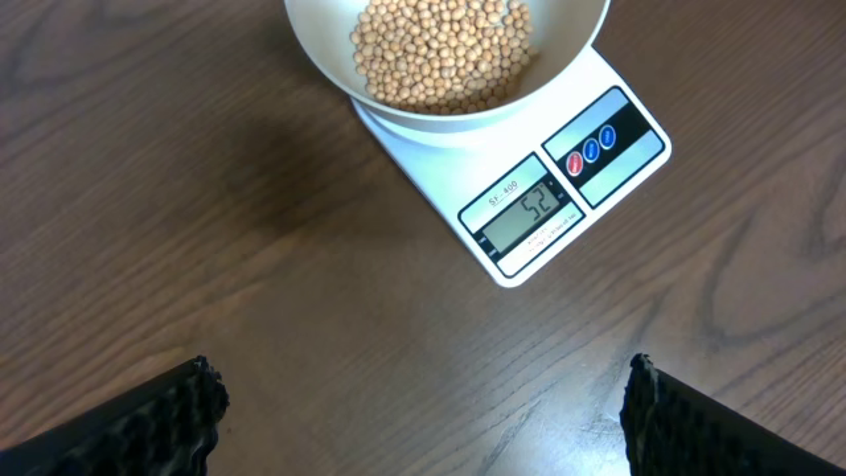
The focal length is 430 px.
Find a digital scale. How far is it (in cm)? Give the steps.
Pixel: (521, 179)
Opposite edges: (428, 199), (600, 56)
Apparent size = sqrt((600 - 428)^2 + (199 - 56)^2) = 224 px
Physical size: about 15.4 cm
Distance = focal length * physical size / apparent size = 430 * 15.4 / 224 = 29.6 cm
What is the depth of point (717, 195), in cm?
30.3
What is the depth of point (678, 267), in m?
0.297
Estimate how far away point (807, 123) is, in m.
0.308
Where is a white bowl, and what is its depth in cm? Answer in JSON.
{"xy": [569, 27], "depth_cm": 24.0}
